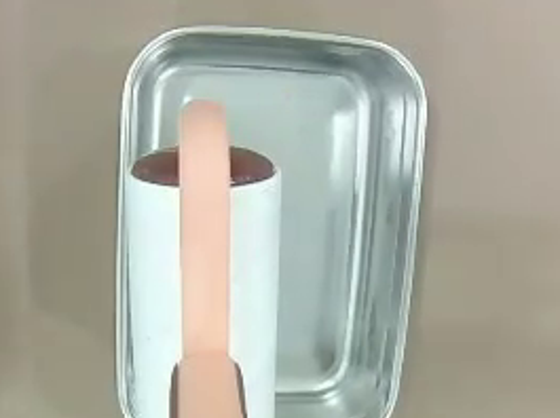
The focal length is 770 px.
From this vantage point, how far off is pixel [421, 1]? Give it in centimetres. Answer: 37.7
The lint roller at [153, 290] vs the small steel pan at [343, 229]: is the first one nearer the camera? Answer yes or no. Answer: yes
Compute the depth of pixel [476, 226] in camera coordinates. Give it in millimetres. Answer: 397
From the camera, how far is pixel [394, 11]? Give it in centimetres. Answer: 37.6
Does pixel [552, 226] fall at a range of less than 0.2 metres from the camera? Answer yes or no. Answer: no
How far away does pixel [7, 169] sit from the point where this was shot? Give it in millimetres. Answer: 354
